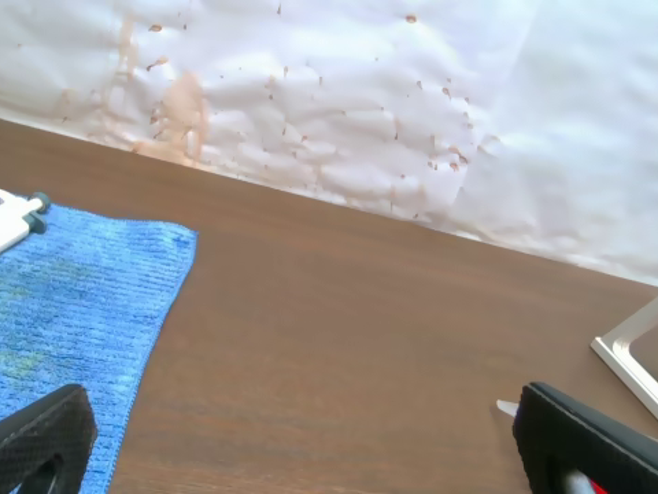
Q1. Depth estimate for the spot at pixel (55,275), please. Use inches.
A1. 13.2 inches

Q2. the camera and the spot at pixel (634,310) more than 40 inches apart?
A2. nope

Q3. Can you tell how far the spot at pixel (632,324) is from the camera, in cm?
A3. 49.0 centimetres

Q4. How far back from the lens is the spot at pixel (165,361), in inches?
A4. 11.9 inches

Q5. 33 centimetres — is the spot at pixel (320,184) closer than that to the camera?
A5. nope

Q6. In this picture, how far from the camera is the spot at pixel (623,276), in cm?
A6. 73.1 centimetres

